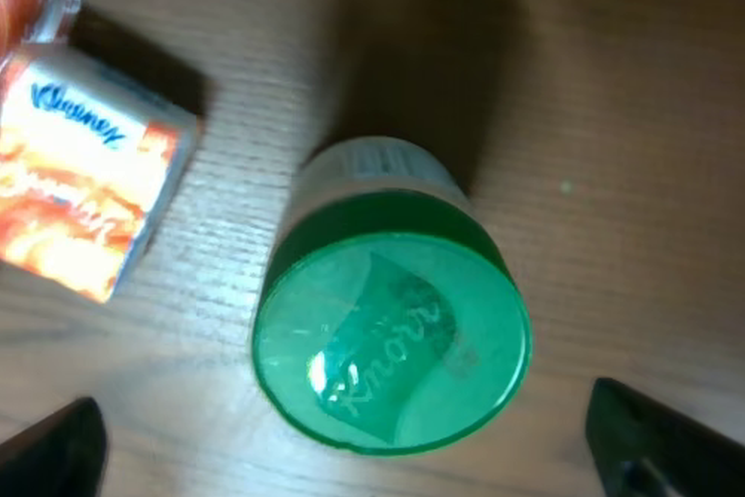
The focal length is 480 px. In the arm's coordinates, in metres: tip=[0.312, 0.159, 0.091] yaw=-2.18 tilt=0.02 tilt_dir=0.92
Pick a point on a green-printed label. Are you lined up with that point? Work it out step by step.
Green-printed label: pixel (390, 344)
Going straight down, the gripper lands at: (334, 404)
Error right in the picture ≈ 0.011 m
Error up in the picture ≈ 0.015 m
Picture right, in the arm's axes = (cos(yaw), sin(yaw)) = (cos(-2.18), sin(-2.18)) = (-0.572, -0.820)
Picture up, in the arm's axes = (-sin(yaw), cos(yaw)) = (0.820, -0.572)
Move = error right * picture right + error up * picture up = 0.011 * (-0.572, -0.820) + 0.015 * (0.820, -0.572) = (0.006, -0.018) m
Goal = tip + move = (0.312, 0.159) + (0.006, -0.018) = (0.318, 0.141) m
Distance to move = sqrt(0.006^2 + (-0.018)^2) = 0.019 m
Lined up (within 0.02 m)? 0.019 < 0.02, so yes
